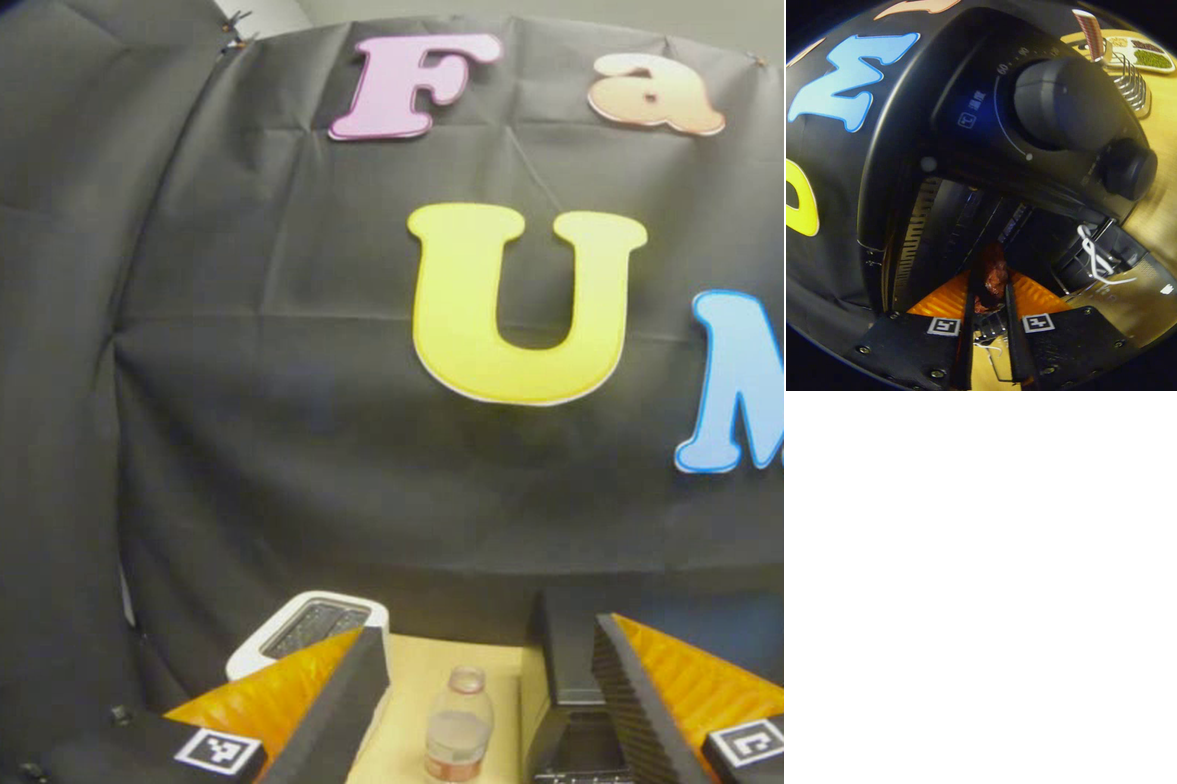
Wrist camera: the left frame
[request] What's the camera's distance to the oven at pixel (697,624) in inches?
[reply] 15.5
[request] How far from the camera would you say the spot at pixel (115,444) is in inches?
[reply] 28.9
[request] What's the distance from my viewpoint to the spot at pixel (440,255) in inches?
[reply] 26.1
[request] distance from the oven at pixel (697,624) to the spot at pixel (440,255) in inches?
[reply] 25.8
